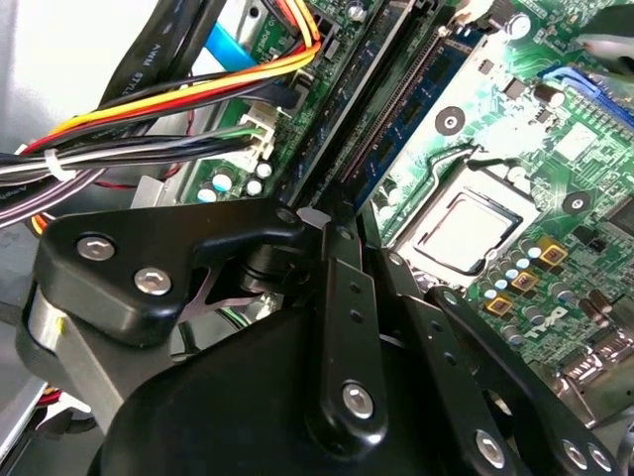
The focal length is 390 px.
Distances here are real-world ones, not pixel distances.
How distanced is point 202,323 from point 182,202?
0.078 metres

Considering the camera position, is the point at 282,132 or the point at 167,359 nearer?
the point at 167,359

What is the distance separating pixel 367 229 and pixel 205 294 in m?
0.066

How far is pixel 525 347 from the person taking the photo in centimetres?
22.8

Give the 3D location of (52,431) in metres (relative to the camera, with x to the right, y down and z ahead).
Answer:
(-0.111, 0.083, 0.163)

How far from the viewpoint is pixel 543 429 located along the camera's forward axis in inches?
3.33

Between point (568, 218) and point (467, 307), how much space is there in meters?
0.098

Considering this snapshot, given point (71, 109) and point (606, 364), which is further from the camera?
point (606, 364)

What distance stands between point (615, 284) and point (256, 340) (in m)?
0.210

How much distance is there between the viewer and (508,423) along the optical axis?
0.096 m

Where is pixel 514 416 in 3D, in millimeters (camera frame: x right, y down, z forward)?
(49, 44, 95)

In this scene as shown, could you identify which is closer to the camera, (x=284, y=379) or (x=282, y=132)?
(x=284, y=379)

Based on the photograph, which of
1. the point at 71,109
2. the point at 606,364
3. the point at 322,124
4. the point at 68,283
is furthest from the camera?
the point at 606,364

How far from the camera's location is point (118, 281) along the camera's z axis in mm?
69

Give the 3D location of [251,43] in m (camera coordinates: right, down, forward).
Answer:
(-0.024, -0.070, 0.142)

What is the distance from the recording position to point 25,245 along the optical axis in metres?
0.155

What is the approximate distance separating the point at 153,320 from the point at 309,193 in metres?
0.106

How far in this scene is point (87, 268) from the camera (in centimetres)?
6.8

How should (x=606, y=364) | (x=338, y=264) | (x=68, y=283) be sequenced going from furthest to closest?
(x=606, y=364) > (x=338, y=264) > (x=68, y=283)

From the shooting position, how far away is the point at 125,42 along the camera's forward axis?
154 millimetres

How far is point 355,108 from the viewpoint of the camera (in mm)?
150

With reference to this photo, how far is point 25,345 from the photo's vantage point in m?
0.080

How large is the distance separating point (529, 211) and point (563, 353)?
0.369 ft
